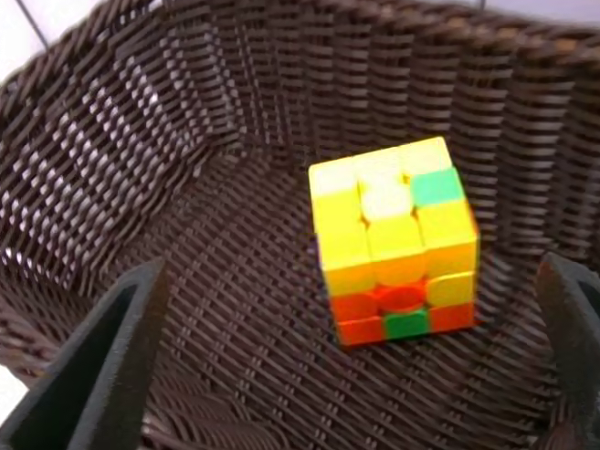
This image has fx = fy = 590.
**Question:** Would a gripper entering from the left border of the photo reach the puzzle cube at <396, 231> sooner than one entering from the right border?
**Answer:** no

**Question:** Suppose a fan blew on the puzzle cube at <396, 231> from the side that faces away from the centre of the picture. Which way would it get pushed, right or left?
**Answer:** left

